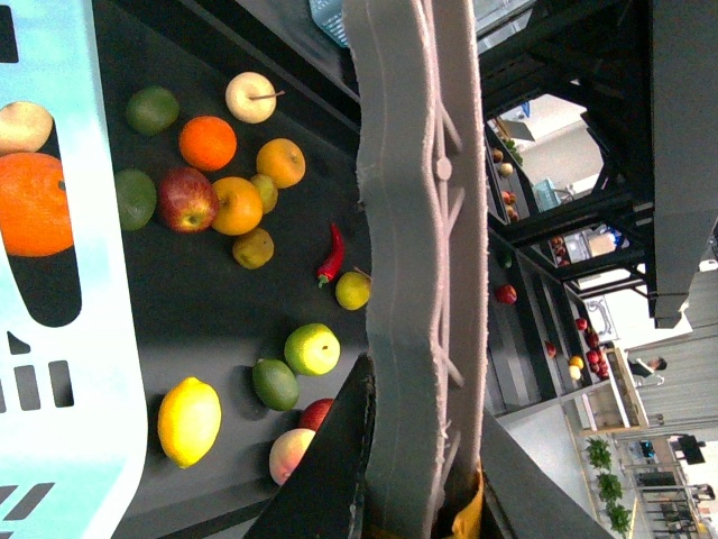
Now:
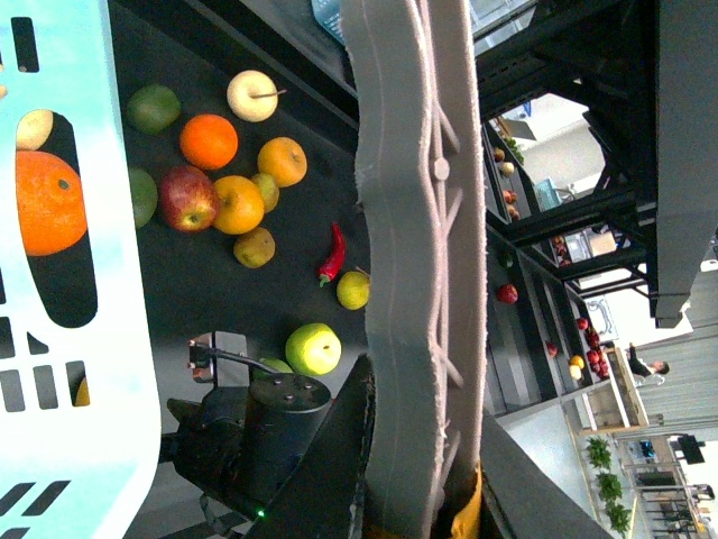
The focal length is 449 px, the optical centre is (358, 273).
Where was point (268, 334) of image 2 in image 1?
[267, 334]
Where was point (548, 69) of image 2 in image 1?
[545, 69]
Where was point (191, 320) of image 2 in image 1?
[189, 321]
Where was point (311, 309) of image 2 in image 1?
[309, 309]
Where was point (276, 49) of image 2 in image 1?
[274, 51]
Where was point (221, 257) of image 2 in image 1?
[220, 258]
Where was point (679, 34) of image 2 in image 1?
[673, 35]
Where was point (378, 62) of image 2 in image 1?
moved
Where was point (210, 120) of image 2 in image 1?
[208, 122]
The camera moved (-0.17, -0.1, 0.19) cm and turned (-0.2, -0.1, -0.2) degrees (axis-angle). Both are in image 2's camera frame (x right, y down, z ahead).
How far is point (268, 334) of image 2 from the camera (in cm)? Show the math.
Match in image 1: (267, 334)
Lens distortion: small
Without the rotation = (267, 334) rotated by (0.2, 0.1, 0.2) degrees = (268, 332)
Parallax in y = 332 - 334 = -2 px, too small to triangulate
Estimated depth ~ 66.1 cm
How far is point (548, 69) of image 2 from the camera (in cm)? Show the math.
Match in image 1: (545, 69)
Lens distortion: small
Without the rotation = (545, 69) rotated by (0.2, 0.1, 0.2) degrees = (547, 68)
Parallax in x = 547 - 548 = -1 px, too small to triangulate
Estimated depth ~ 93.7 cm
